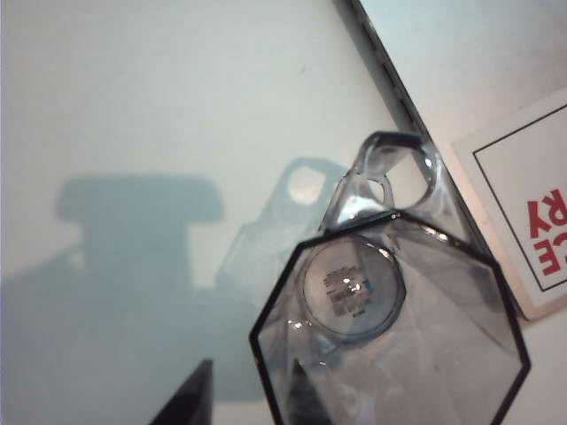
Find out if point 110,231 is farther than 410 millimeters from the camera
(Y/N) N
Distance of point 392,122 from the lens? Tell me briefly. Maybe 219 millimeters.
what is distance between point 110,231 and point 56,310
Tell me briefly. I'd say 54 millimeters.
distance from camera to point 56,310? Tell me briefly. I'd estimate 227 millimeters.
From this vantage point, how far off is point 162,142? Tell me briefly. About 224 millimeters.
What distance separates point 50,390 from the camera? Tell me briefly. I'd estimate 228 millimeters.
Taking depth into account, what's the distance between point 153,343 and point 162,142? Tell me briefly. Just about 112 millimeters.
